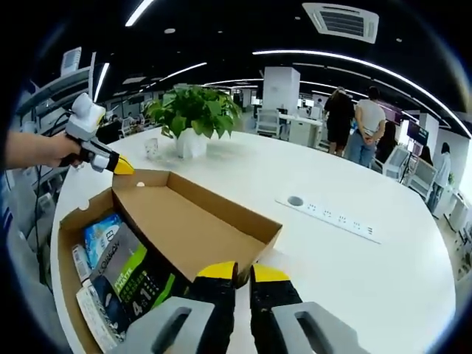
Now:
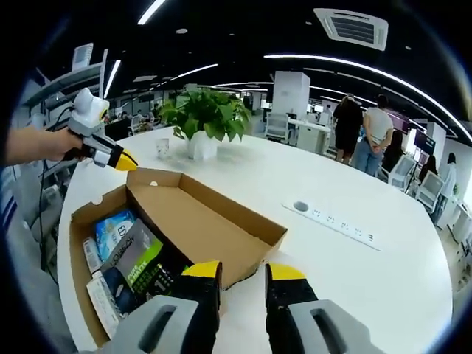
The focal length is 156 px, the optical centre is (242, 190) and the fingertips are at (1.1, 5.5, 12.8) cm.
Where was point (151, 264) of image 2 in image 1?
[136, 271]
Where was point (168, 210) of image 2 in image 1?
[154, 212]
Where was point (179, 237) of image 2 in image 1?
[165, 239]
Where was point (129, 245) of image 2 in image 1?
[115, 252]
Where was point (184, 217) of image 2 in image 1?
[171, 218]
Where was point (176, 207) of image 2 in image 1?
[163, 208]
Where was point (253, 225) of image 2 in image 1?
[246, 222]
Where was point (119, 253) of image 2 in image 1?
[106, 260]
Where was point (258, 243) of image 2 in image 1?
[251, 242]
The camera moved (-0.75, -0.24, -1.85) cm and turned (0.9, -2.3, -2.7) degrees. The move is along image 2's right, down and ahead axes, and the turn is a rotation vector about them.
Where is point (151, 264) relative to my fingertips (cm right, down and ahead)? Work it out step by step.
Match in image 1: (136, 271)
Lens distortion: too large to triangulate
Estimated depth ≈ 14.7 cm
Right of the camera ≈ -10.8 cm
Down from the camera ≈ 8.8 cm
From the fingertips = (right, down, depth) - fingertips = (-10.8, 8.8, 14.7) - (1.1, 5.5, 12.8) = (-11.9, 3.3, 1.9) cm
Is that point where the fingertips would close? no
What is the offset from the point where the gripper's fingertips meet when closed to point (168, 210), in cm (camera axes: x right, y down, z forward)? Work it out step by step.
Match in image 1: (154, 212)
Lens distortion: too large to triangulate
Estimated depth ≈ 24.3 cm
Right of the camera ≈ -12.6 cm
Down from the camera ≈ 3.5 cm
From the fingertips = (right, down, depth) - fingertips = (-12.6, 3.5, 24.3) - (1.1, 5.5, 12.8) = (-13.7, -2.0, 11.5) cm
Is that point where the fingertips would close? no
